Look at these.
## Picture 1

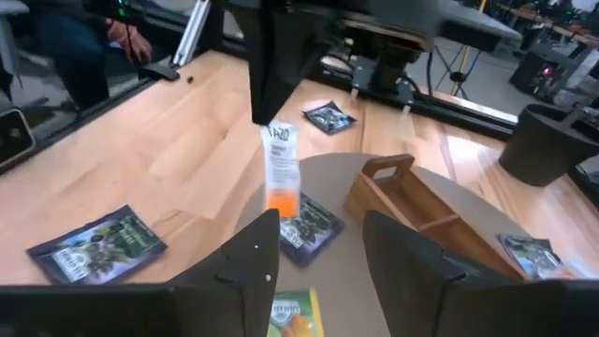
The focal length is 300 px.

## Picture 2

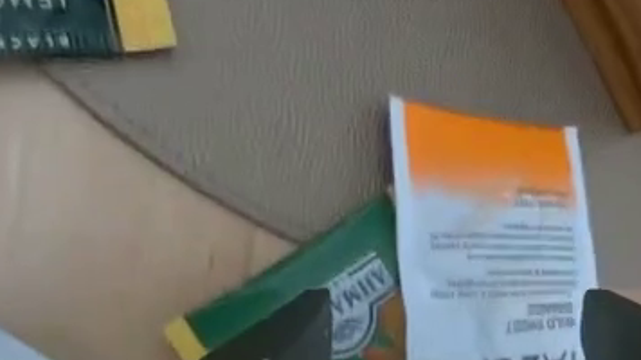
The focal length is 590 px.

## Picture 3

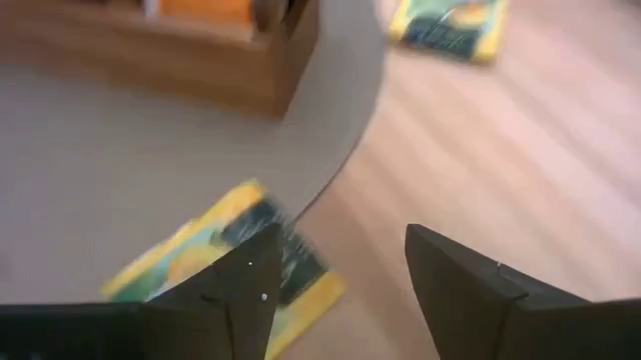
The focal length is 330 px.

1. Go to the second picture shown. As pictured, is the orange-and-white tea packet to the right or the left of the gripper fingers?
Right
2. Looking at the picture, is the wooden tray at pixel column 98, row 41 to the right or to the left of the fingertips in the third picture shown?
Left
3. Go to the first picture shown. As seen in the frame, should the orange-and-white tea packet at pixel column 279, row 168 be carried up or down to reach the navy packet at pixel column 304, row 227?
Down
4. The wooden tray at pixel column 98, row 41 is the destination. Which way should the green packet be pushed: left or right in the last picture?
Left
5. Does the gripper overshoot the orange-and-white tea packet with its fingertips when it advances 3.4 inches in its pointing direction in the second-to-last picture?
Yes
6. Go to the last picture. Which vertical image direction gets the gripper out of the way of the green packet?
Down
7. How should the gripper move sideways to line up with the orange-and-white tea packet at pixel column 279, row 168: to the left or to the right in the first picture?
Left
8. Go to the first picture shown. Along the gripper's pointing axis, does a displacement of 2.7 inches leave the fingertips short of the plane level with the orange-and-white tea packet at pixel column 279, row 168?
Yes
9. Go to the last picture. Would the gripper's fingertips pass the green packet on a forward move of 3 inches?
No
